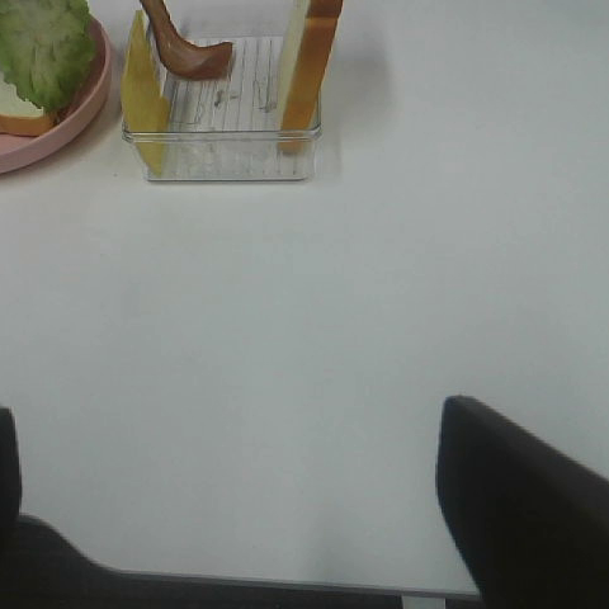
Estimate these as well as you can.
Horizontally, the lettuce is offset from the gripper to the left.
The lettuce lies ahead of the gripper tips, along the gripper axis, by 0.393 meters.
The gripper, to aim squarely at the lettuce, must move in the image up.
